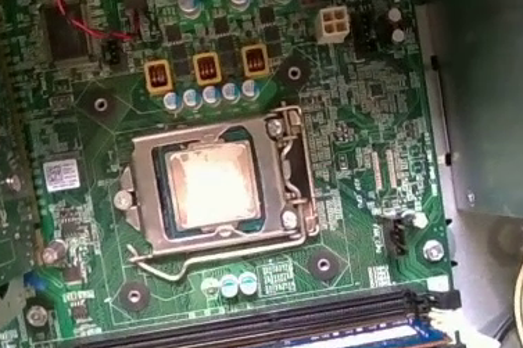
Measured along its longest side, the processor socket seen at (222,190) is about 2.9 inches.
